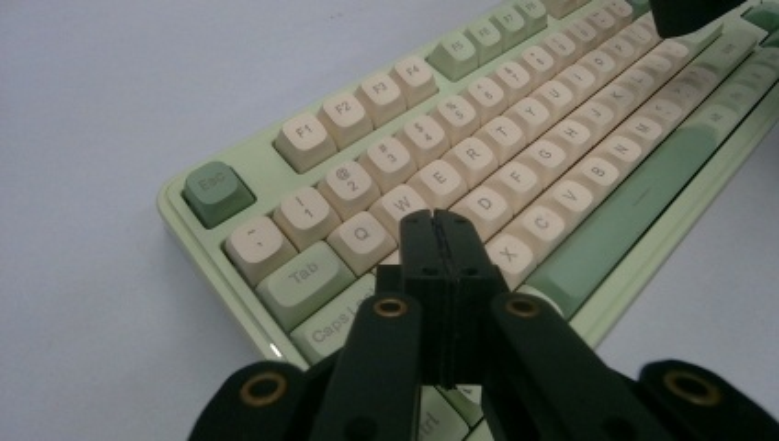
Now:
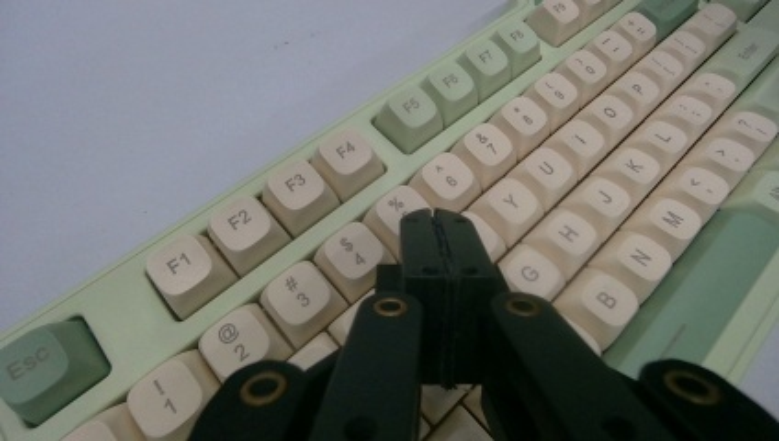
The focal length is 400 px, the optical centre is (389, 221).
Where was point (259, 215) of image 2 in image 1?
[356, 106]
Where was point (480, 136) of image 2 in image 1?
[507, 69]
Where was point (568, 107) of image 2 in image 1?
[569, 56]
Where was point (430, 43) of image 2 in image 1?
[456, 20]
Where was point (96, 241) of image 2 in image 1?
[204, 146]
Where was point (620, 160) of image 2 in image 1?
[607, 92]
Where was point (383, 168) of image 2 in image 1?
[436, 89]
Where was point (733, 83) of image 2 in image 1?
[687, 48]
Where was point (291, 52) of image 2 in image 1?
[345, 21]
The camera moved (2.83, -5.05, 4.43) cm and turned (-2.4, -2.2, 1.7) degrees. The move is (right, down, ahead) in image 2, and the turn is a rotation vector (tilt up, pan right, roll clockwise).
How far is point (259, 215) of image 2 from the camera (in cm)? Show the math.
Match in image 1: (356, 106)
Lens distortion: small
Corrected for the turn = (356, 106) rotated by (2.4, 2.2, -1.7) degrees = (367, 89)
Disparity in y = 89 - 215 = -126 px
Pixels from centre = 89 - 221 = -132 px
Depth = (focal length × move down - pixels from centre × move ahead) / disparity = (400 × (-5.05) - (-132) × 4.43) / (-126) = (-2020 - (-584.76)) / (-126) = -1435.24 / (-126) = 11.4 cm
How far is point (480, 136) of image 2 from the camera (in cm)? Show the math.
Match in image 1: (507, 69)
Lens distortion: small
Corrected for the turn = (507, 69) rotated by (2.4, 2.2, -1.7) degrees = (521, 44)
Disparity in y = 44 - 136 = -92 px
Pixels from centre = 44 - 221 = -177 px
Depth = (focal length × move down - pixels from centre × move ahead) / disparity = (400 × (-5.05) - (-177) × 4.43) / (-92) = (-2020 - (-784.11)) / (-92) = -1235.89 / (-92) = 13.4 cm
